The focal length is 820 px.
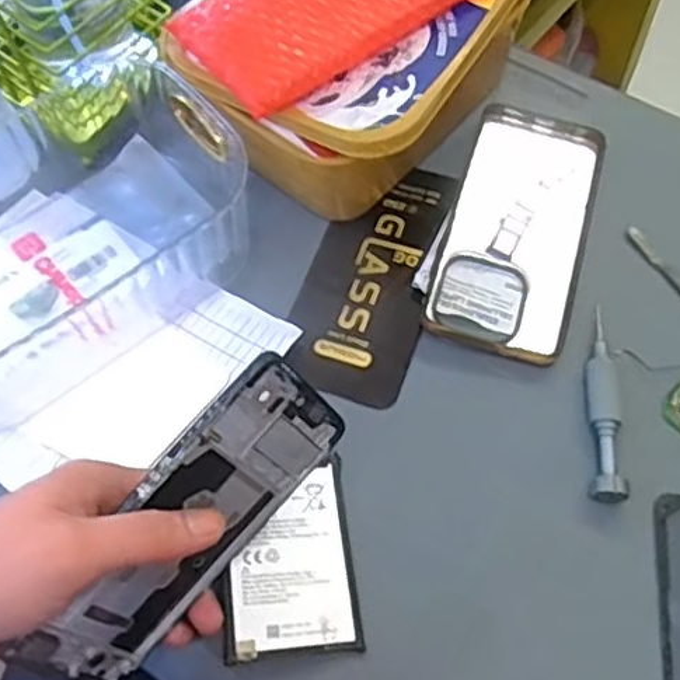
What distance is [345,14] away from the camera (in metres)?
0.44

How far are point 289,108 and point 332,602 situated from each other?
252mm

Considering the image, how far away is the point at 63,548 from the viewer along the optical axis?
303 mm

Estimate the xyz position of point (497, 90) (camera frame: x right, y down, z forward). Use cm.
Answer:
(10.4, -16.5, 54.0)

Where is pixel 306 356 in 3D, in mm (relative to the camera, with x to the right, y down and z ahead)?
(-19, 9, 455)

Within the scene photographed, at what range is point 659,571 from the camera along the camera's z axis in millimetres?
399

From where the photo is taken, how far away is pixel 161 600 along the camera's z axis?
1.216 ft

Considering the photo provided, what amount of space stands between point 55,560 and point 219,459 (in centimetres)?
7.8

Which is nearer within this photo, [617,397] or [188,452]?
[188,452]

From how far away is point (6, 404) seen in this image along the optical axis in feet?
1.45

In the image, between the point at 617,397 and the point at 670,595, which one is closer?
the point at 670,595

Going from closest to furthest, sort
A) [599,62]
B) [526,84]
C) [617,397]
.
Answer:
[617,397], [526,84], [599,62]

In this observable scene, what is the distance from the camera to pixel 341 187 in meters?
0.50

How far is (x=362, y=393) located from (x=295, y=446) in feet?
0.27

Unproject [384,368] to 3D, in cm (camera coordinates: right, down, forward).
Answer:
(2.5, 1.5, 45.4)

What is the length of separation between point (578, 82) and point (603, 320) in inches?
7.20

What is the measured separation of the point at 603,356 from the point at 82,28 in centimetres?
35.5

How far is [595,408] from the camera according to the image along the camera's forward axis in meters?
0.43

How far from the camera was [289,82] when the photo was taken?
1.388ft

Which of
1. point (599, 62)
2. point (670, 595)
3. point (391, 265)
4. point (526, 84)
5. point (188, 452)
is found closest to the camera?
point (188, 452)

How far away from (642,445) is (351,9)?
0.28 meters

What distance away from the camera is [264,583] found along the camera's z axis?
1.268 feet

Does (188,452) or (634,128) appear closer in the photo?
(188,452)
